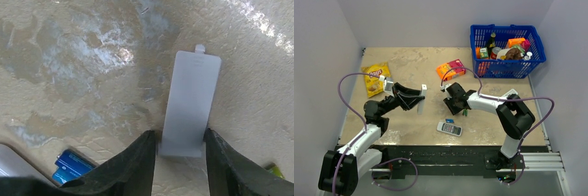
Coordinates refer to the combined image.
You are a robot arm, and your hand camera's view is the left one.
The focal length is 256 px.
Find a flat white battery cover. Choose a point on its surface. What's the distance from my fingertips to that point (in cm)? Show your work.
Where the fingertips would meet: pixel (179, 135), depth: about 14.9 cm
Flat white battery cover: pixel (189, 98), depth: about 14.0 cm
Ahead = object depth - fingertip depth = 14.0 - 14.9 = -0.9 cm
Right of the fingertips: about 0.6 cm
Down from the fingertips: about -2.1 cm
Total distance = sqrt(ahead^2 + right^2 + down^2) = sqrt((-0.9)^2 + 0.6^2 + (-2.1)^2) = 2.4 cm
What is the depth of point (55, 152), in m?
0.156
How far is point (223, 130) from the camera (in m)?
0.150
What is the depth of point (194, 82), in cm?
13.6
